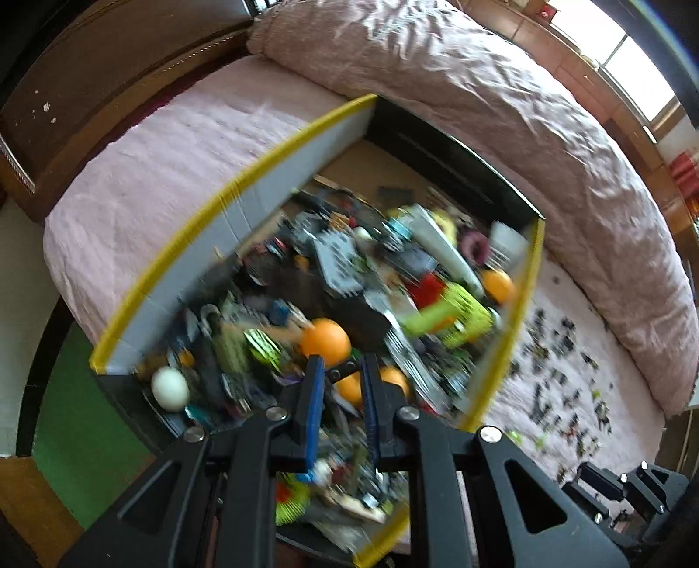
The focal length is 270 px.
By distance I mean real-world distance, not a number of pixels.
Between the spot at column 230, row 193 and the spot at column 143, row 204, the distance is 7.4 inches.
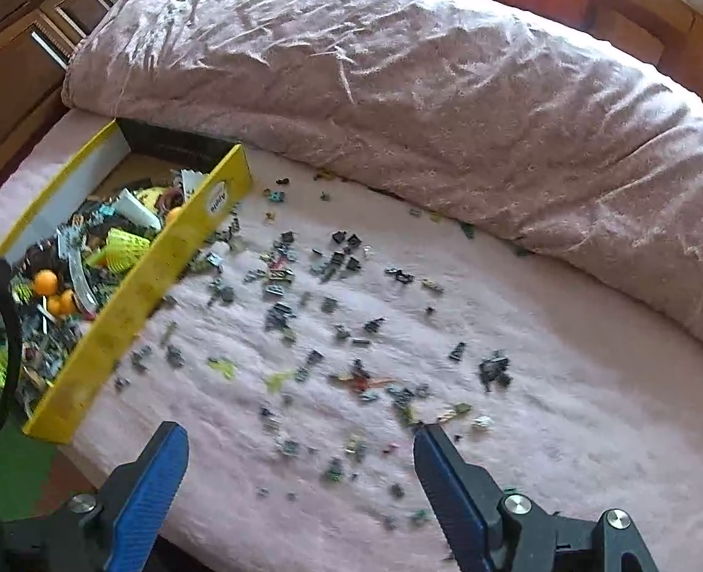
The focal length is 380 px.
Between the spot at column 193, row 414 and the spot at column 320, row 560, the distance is 8.6 inches.
